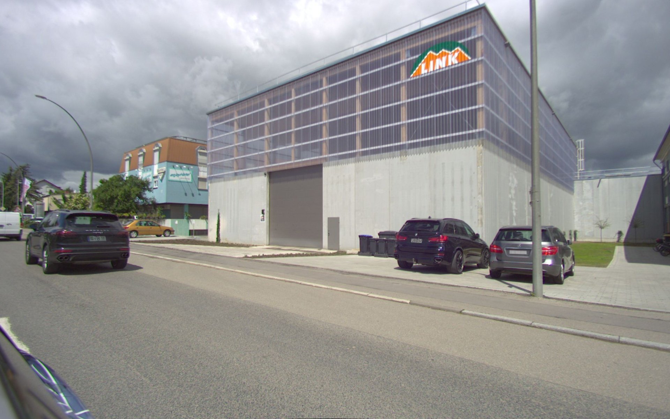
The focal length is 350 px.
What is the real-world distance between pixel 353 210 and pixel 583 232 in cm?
3924

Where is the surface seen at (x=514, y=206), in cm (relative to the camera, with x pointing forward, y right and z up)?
(2213, 1172, 13)

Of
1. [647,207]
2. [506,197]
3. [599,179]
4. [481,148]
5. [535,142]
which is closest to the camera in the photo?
[535,142]

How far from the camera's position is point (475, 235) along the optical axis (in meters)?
12.3

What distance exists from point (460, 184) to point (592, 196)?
126 ft

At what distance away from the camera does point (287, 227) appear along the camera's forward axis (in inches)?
1087

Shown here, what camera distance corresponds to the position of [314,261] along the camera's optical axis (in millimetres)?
12690

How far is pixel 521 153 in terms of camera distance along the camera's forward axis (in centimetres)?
2356

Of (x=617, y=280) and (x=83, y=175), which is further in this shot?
(x=83, y=175)

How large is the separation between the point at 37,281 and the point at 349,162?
1794cm

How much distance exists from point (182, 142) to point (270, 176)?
67.2 ft

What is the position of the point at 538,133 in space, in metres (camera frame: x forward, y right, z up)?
(7.14, 4.28, 1.49)

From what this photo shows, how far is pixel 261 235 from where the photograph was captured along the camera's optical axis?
95.6 feet

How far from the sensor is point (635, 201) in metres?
42.5

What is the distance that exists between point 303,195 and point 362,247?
9462mm

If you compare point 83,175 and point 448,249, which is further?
point 83,175

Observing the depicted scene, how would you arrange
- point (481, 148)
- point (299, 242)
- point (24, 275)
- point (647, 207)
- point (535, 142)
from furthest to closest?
1. point (647, 207)
2. point (299, 242)
3. point (481, 148)
4. point (24, 275)
5. point (535, 142)

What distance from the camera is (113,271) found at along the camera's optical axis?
916 cm

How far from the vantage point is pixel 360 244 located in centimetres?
1839

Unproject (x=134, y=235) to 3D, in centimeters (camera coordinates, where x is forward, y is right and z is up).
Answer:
(924, -518, -69)

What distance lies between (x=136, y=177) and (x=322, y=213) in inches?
1023

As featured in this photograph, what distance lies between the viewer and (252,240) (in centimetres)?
2992
